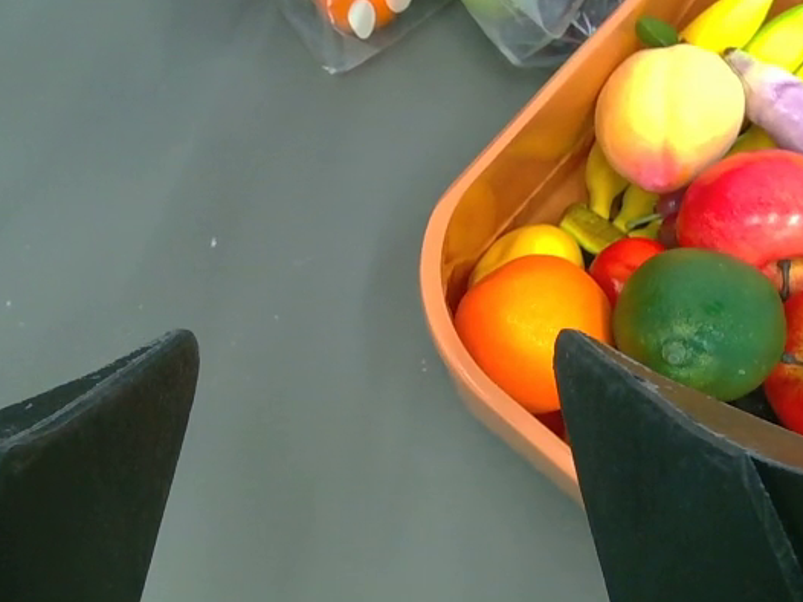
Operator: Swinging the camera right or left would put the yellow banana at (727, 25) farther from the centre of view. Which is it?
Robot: Left
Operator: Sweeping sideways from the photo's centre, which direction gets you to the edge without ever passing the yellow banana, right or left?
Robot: Left
